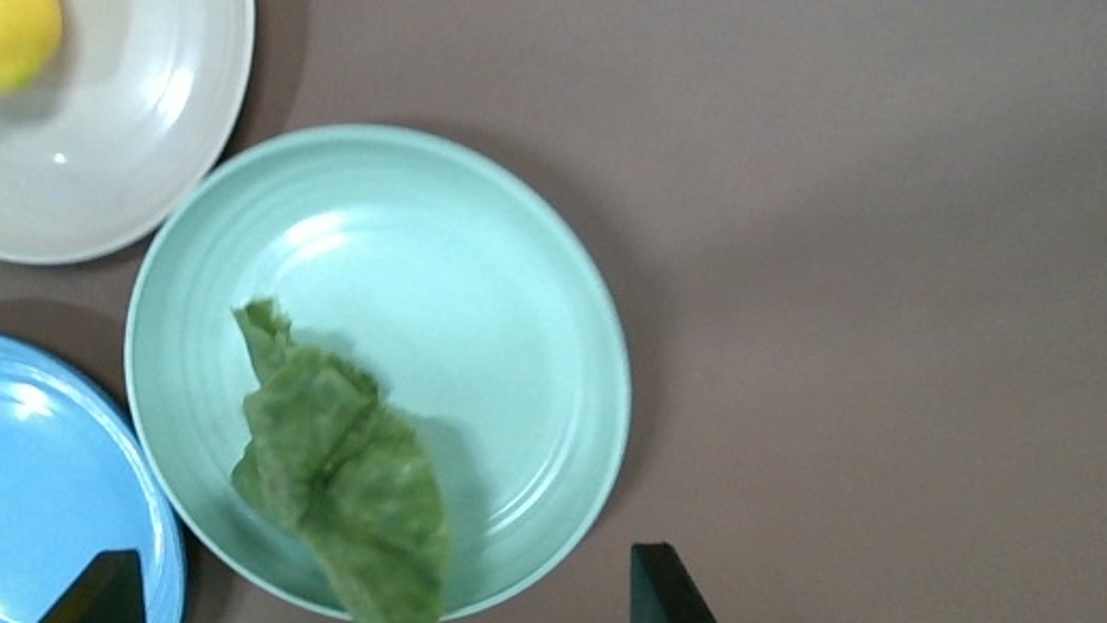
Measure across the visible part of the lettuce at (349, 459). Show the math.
Actual size: about 6.3 cm
Endpoints: (276, 523), (402, 414)
Apparent size = sqrt((402 - 276)^2 + (523 - 414)^2) = 167 px
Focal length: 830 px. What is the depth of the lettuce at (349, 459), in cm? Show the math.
Distance = focal length * actual size / apparent size = 830 * 6.3 / 167 = 31.3 cm
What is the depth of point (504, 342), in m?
0.317
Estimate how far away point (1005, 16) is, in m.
0.270
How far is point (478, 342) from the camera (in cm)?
32.0
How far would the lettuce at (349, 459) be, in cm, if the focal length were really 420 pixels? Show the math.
Distance = focal length * actual size / apparent size = 420 * 6.3 / 167 = 15.8 cm
